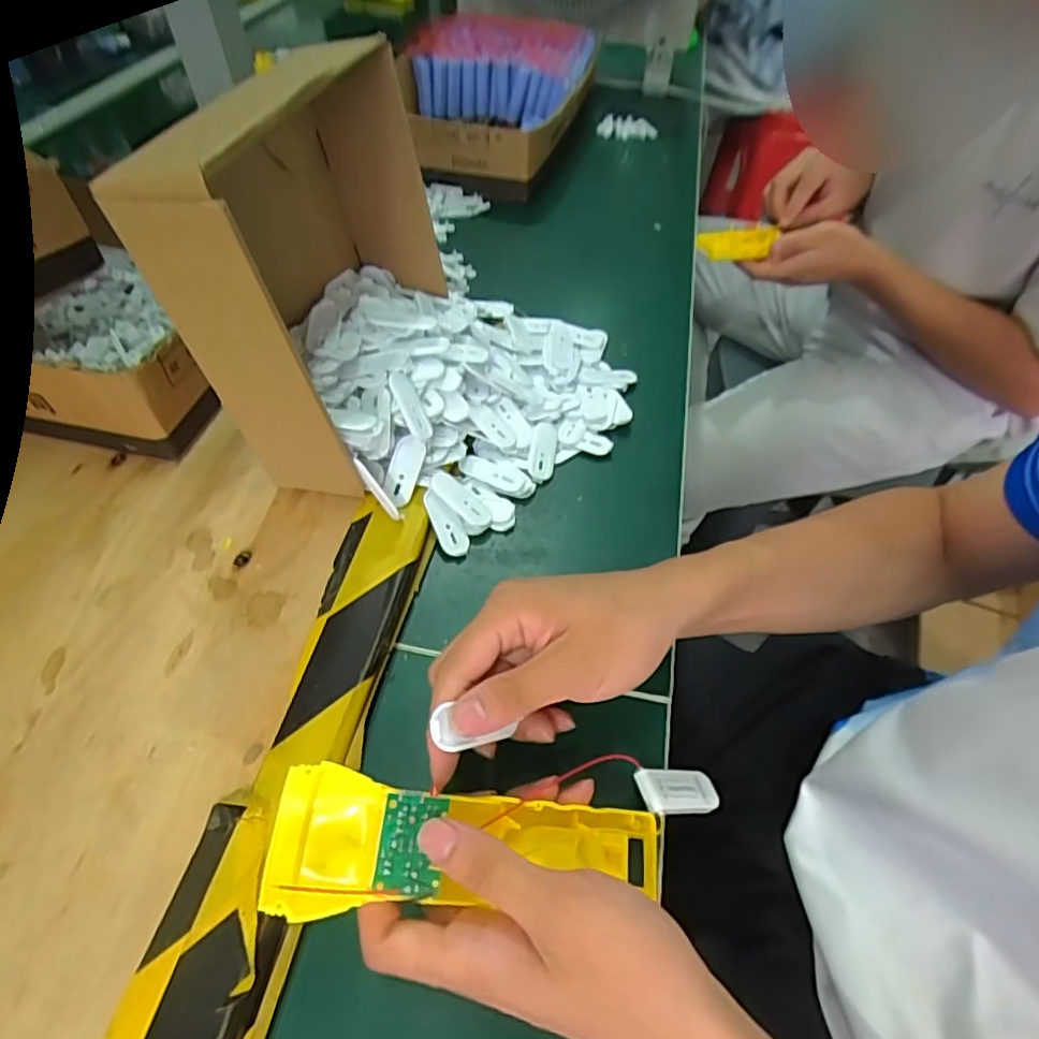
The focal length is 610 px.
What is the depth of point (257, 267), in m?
0.349
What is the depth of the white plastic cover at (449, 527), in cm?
39.9
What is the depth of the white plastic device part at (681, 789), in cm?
30.9
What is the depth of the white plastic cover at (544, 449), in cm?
44.3
